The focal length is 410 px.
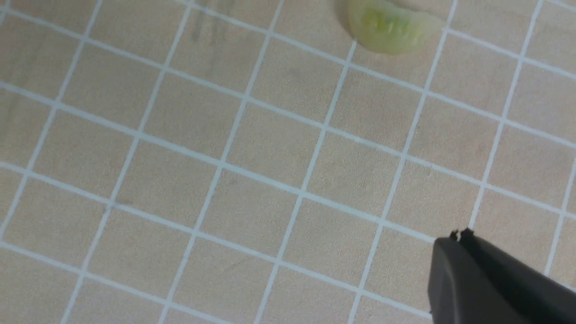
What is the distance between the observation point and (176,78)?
233 mm

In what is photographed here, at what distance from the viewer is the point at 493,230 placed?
0.232 meters

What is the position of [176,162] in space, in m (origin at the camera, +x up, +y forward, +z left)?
(0.004, 0.228, 0.067)

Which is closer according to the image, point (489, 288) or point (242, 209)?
point (489, 288)

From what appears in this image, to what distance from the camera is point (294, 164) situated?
0.231 m

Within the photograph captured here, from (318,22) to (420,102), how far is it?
76mm

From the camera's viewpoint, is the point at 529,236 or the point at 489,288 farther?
the point at 529,236

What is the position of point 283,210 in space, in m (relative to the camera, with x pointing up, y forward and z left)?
(-0.023, 0.228, 0.007)

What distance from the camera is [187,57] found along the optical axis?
23.5 cm

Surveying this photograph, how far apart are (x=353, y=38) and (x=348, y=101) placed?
1.48 inches

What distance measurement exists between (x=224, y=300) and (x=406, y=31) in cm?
17.5

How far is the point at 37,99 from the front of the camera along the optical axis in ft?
0.749

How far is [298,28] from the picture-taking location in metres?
0.239

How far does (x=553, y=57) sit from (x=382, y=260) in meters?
0.159

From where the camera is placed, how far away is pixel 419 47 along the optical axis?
0.758 ft

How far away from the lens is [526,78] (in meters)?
0.242

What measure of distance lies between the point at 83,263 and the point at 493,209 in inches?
9.01

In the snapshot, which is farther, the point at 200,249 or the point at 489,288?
the point at 200,249

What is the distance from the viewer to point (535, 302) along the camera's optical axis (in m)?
0.080

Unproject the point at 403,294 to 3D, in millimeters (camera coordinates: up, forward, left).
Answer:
(-69, 226, -59)

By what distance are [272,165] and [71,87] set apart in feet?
0.395
